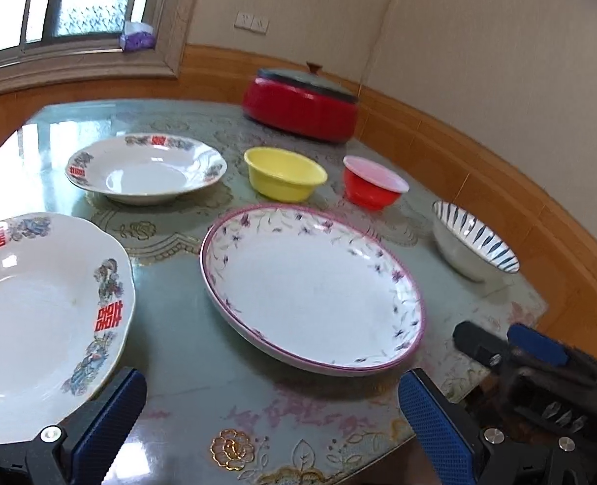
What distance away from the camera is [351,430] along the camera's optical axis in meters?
0.175

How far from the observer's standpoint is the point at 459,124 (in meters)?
1.269

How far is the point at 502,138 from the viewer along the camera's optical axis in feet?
3.568

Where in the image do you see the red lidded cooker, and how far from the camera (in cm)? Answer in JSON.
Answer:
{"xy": [301, 107], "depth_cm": 68.7}

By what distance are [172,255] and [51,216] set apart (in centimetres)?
12.0

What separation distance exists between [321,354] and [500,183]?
1330 millimetres

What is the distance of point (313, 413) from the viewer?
17.9 centimetres

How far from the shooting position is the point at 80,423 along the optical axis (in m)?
0.056

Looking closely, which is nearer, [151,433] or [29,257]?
[151,433]

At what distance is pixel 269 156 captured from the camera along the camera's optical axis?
444 millimetres

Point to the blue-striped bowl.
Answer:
(471, 240)

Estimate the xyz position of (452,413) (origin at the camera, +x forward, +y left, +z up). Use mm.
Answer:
(73, -48, -50)

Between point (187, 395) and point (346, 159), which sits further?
point (346, 159)

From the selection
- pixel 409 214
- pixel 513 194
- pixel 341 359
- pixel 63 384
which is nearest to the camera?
pixel 63 384

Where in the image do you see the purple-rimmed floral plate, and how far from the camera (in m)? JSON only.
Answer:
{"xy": [314, 291], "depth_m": 0.270}

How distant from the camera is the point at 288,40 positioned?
1.372 m

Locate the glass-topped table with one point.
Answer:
[196,380]

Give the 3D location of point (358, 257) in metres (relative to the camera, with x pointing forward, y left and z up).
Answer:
(0.327, -0.066, -0.016)

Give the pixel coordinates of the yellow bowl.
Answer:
(285, 173)

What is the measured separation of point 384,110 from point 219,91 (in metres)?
0.955

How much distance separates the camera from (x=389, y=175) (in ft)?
1.679

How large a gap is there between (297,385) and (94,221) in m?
0.255
